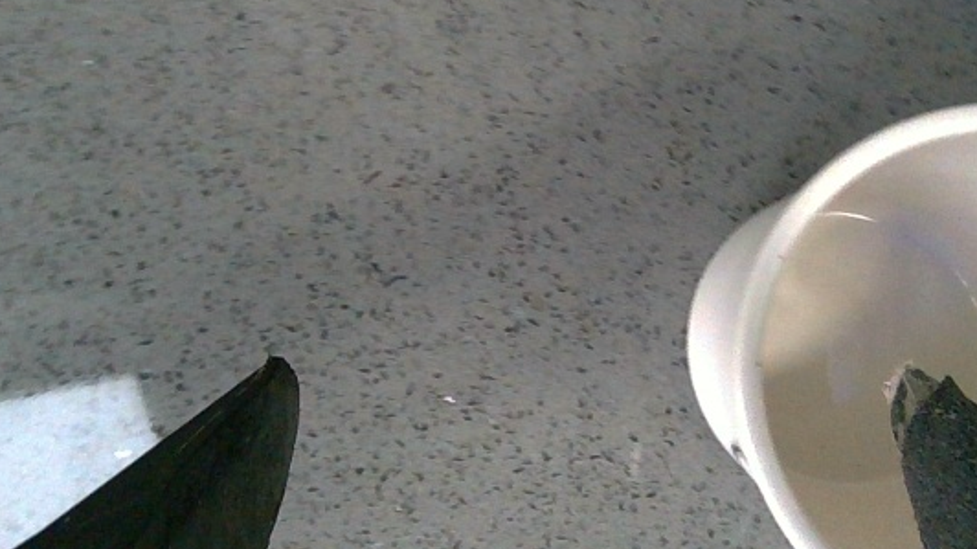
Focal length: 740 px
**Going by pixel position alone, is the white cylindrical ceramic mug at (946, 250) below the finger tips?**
no

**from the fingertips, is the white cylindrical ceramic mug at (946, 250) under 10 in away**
yes

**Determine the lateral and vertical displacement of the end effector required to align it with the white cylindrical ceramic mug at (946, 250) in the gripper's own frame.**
right 4.2 in; down 1.4 in

